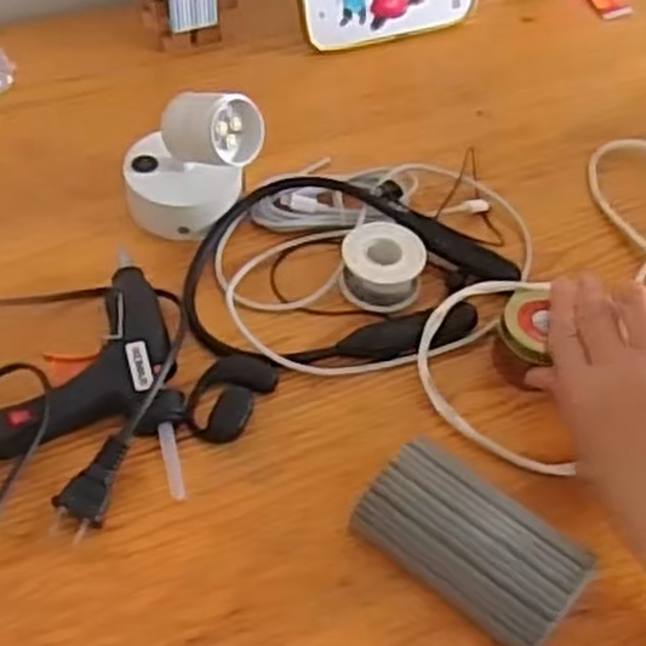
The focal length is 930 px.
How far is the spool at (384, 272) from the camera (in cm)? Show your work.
Endpoints: (384, 219), (384, 314)
Physical span ≈ 5.8 cm
Apparent span = 314 - 219 = 95 px
Distance = focal length · physical span / apparent span = 930 · 5.8 / 95 = 56.8 cm
